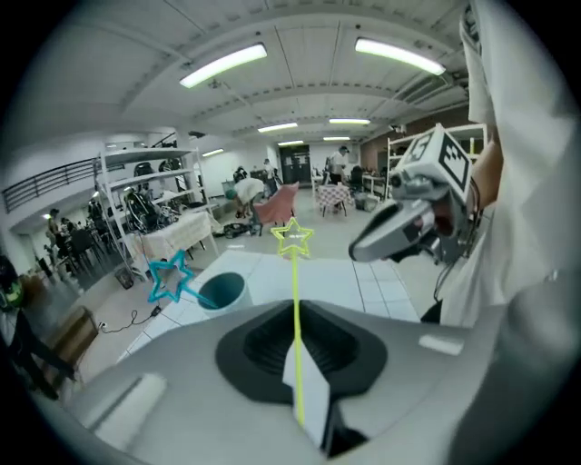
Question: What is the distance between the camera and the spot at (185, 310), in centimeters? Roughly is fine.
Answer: The depth is 27 centimeters.

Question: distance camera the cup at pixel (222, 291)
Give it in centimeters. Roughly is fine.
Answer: The camera is 22 centimeters from the cup at pixel (222, 291).

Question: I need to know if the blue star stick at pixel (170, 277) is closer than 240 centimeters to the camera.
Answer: Yep

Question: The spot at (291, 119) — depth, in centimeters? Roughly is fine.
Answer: That's 390 centimeters.

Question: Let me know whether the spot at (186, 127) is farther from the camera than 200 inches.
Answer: Nope

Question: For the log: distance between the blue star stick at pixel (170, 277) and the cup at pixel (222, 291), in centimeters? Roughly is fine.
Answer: The distance is about 214 centimeters.

